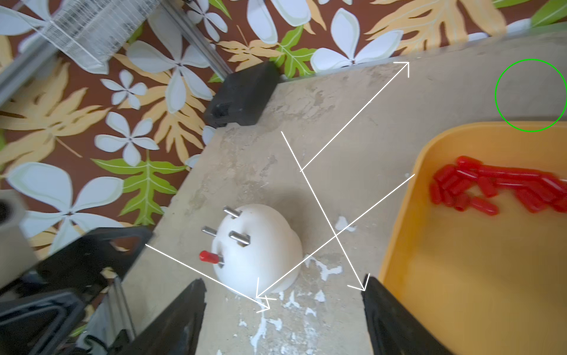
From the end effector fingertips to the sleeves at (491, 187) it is 26 cm.
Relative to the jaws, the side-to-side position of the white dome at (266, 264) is 2 cm left.
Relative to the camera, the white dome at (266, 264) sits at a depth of 23 cm.
